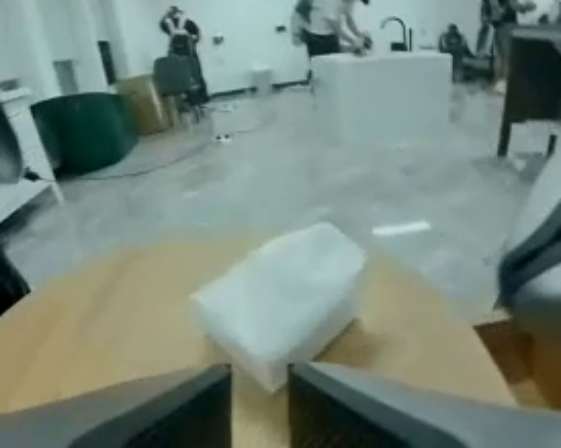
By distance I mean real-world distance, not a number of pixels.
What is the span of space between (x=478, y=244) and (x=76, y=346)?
1178mm

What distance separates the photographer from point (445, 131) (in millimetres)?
2096

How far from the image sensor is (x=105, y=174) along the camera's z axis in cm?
210.5

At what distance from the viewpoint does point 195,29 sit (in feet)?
12.354

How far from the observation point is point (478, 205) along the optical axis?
48.30 inches

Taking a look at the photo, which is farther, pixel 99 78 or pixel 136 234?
pixel 99 78

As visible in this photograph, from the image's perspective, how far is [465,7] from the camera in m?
4.195

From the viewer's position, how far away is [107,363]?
235 millimetres

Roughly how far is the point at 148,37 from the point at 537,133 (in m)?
5.056

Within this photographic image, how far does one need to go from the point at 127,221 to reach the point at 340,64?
1.534 metres

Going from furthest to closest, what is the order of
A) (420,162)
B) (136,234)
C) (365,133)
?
(365,133), (420,162), (136,234)

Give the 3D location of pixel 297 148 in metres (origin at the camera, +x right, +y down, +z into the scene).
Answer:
(0.124, -0.523, 2.105)

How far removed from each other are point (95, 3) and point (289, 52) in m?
2.967

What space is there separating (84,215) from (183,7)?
4.252 metres

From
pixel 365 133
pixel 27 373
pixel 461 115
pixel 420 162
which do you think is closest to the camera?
pixel 27 373

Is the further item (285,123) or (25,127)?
(285,123)

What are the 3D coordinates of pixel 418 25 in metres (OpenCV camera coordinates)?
(2.330, -3.244, 4.386)

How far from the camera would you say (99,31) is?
10.210 ft

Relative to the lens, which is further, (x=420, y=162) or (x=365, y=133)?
(x=365, y=133)

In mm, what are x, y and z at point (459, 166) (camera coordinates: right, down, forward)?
(987, -307, 1578)

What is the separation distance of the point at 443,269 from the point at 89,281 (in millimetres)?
972

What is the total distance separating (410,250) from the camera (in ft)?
3.426

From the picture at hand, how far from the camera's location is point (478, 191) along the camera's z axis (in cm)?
132.5
